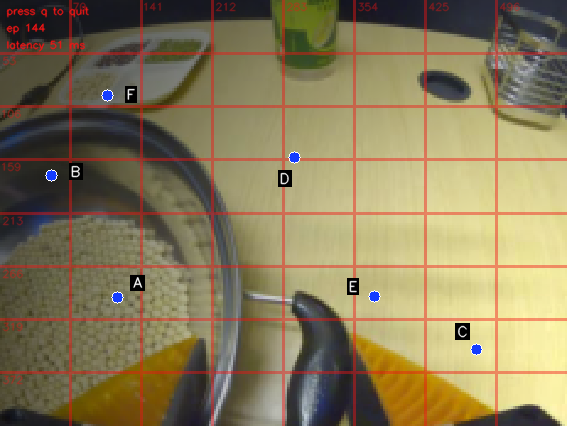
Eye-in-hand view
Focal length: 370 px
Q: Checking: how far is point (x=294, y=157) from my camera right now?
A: 28.4 cm
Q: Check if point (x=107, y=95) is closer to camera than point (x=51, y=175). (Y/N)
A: N
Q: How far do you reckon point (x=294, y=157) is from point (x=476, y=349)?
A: 20.7 cm
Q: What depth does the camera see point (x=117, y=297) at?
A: 21.3 cm
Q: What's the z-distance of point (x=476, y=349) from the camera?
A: 18.5 cm
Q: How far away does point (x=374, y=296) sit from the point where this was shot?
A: 21.3 cm
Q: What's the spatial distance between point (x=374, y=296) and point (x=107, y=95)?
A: 32.7 cm
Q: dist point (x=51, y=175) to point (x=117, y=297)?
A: 11.3 cm
